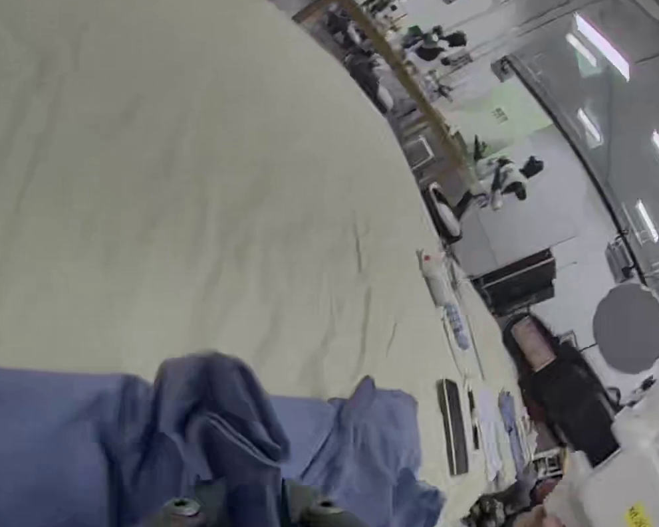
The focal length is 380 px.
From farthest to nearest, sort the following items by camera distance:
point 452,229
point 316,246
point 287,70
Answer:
point 452,229
point 287,70
point 316,246

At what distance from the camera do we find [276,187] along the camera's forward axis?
399 millimetres

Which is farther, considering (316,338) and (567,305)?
(567,305)

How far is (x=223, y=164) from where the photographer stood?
33.4cm

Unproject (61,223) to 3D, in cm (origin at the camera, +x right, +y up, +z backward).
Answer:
(-14.7, 2.7, -17.5)

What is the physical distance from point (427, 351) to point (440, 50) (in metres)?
4.362

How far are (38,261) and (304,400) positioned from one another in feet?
0.726

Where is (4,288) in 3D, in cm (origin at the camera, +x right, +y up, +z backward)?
(-15.3, -0.7, -13.4)

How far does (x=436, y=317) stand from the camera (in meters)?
0.736

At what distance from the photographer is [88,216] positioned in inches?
7.59

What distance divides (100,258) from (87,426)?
9.8 centimetres

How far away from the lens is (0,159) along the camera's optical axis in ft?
0.498

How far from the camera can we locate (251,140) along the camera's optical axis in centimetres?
39.8

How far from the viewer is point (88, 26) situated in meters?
0.250

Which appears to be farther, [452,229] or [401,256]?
[452,229]

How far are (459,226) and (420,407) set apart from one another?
13.380ft

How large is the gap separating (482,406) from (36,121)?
0.913 m

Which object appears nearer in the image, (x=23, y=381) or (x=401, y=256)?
(x=23, y=381)

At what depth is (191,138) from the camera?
0.309 m

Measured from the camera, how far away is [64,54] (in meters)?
0.217

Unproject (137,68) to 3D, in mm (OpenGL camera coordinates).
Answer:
(-160, 182, -284)

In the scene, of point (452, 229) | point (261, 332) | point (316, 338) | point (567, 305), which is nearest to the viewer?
point (261, 332)

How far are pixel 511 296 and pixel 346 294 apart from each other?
7.111 m
